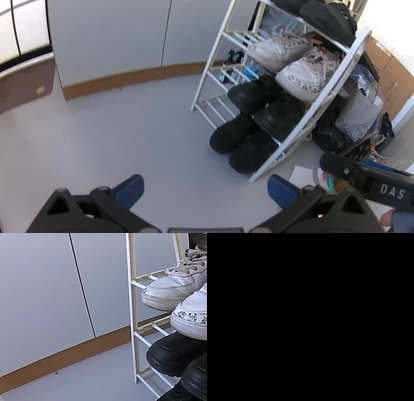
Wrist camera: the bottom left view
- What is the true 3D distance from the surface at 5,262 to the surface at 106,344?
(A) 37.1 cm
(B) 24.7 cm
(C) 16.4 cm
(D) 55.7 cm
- D
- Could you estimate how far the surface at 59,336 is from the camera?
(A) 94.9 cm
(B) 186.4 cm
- A
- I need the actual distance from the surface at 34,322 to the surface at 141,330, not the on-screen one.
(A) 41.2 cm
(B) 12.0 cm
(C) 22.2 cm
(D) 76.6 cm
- A
